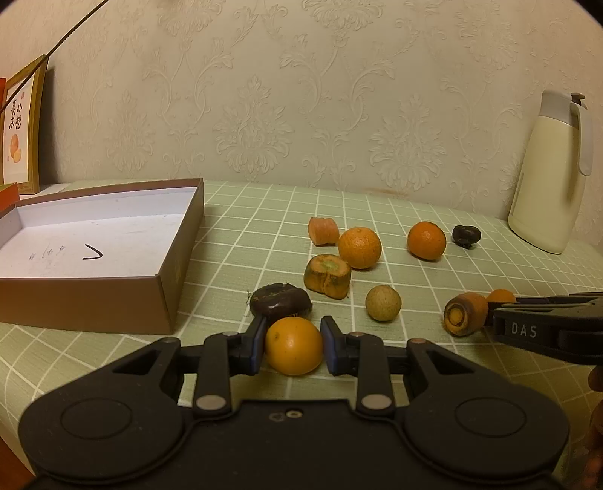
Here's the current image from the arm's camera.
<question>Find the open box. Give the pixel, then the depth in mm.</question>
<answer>x=94, y=241, 258 millimetres</answer>
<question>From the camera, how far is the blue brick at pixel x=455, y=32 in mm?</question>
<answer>not in the image</answer>
